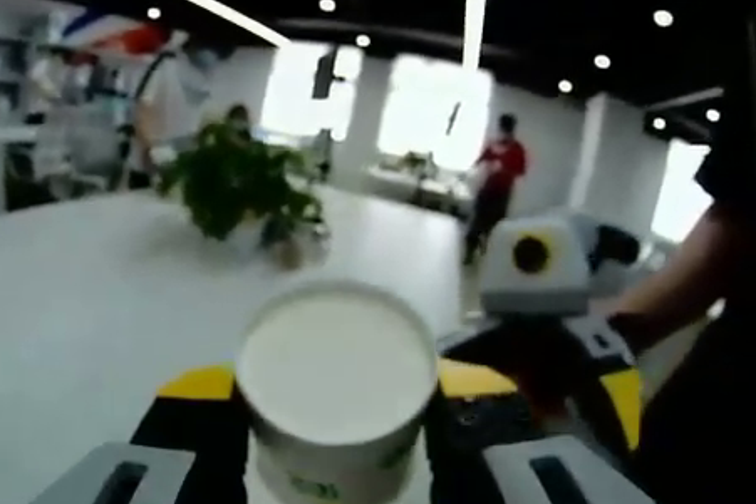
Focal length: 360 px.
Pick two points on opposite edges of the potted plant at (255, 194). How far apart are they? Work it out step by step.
Physical span: about 41.0 cm
Opposite edges: (171, 163), (322, 219)
Span in pixels = sqrt((322 - 171)^2 + (219 - 163)^2) = 161 px
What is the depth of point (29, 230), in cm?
68.1
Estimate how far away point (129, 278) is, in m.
0.632
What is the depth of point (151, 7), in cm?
430.6
